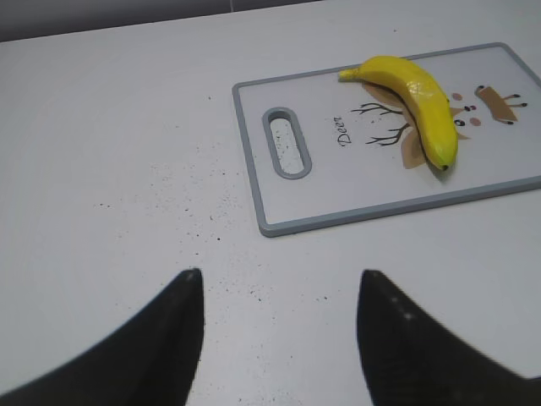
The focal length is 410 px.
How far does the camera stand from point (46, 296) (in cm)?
35.8

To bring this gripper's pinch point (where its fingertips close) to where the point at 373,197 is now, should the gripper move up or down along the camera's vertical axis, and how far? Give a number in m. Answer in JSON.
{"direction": "up", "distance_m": 0.026}

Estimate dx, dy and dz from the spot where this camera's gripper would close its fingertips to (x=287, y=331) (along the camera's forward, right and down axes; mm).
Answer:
(208, 9, 79)

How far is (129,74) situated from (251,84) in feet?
0.541

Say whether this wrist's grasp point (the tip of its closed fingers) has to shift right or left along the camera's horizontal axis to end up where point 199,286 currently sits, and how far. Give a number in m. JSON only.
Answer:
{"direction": "left", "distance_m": 0.022}

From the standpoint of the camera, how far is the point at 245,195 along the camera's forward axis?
0.413 m

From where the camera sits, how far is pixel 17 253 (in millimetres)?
386

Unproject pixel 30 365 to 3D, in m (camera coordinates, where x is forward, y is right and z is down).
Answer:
(0.322, -0.187, 0.135)

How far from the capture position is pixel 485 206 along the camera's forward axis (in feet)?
1.285

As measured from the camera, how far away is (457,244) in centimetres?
36.9

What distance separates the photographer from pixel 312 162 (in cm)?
42.8

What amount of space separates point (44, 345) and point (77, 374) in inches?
12.43

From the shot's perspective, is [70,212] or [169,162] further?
[169,162]

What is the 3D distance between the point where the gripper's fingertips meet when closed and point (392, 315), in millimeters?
38

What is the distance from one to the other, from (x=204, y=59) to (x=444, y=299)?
0.412m

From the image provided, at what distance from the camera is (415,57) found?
0.524 m

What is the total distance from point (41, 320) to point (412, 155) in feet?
1.218

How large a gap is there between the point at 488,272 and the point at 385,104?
21.3cm

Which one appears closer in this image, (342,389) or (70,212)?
(342,389)

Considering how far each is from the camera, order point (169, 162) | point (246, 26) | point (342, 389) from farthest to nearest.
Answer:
point (246, 26)
point (169, 162)
point (342, 389)

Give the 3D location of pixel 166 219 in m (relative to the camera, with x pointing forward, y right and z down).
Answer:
(0.400, -0.103, 0.028)

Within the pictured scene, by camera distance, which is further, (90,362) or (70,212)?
(70,212)

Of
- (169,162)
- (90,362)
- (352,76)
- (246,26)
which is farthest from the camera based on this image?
(246,26)

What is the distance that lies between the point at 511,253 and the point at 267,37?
1.331ft

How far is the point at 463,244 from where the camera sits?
0.368m

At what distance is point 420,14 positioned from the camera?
23.38 inches

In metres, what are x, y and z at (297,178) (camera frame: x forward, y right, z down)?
(0.417, 0.025, -0.012)
